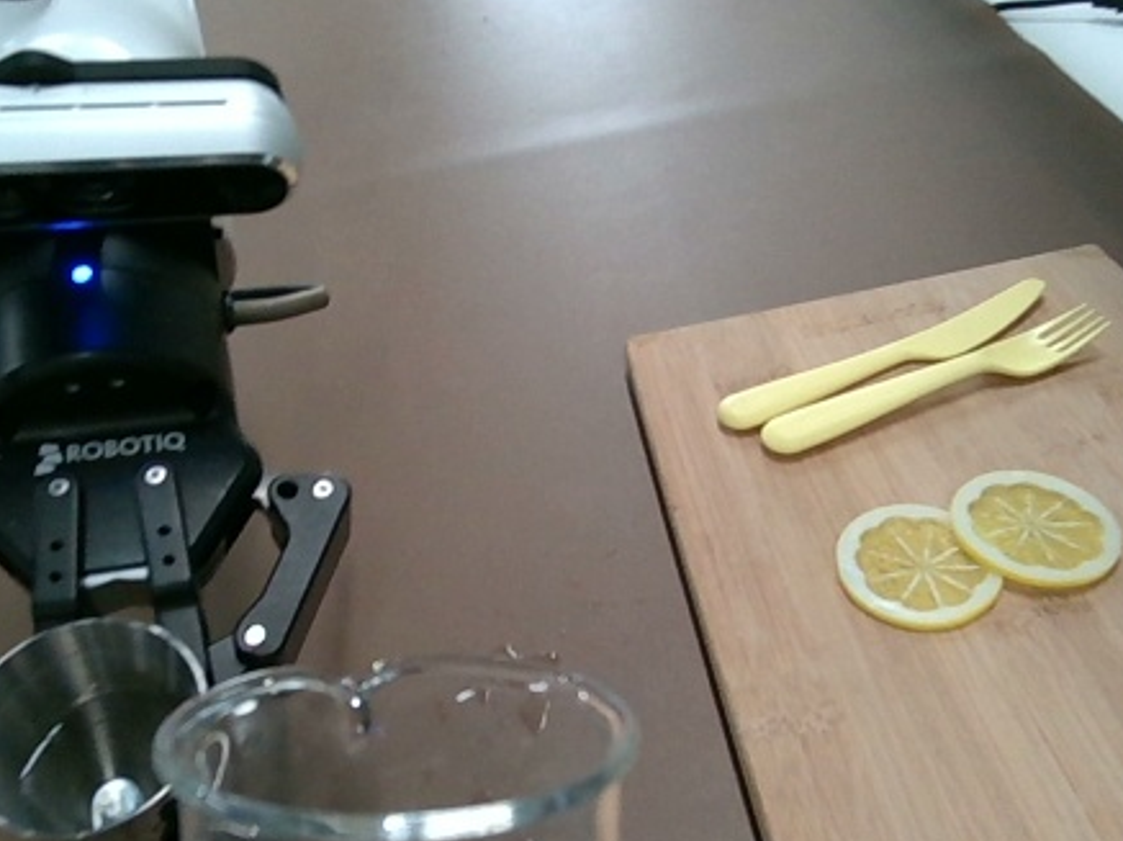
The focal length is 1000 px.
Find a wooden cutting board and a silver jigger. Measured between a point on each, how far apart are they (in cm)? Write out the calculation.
Wooden cutting board: at (1078, 775), depth ≈ 29.8 cm
Silver jigger: at (55, 729), depth ≈ 22.2 cm
Offset across the image ≈ 27.6 cm
Depth offset = 29.8 - 22.2 = 7.6 cm
Distance = √(offset across the image² + depth offset²) = √(27.6² + 7.6²) = 28.6 cm
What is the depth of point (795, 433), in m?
0.421
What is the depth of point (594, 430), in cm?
48.7
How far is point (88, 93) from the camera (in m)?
0.221
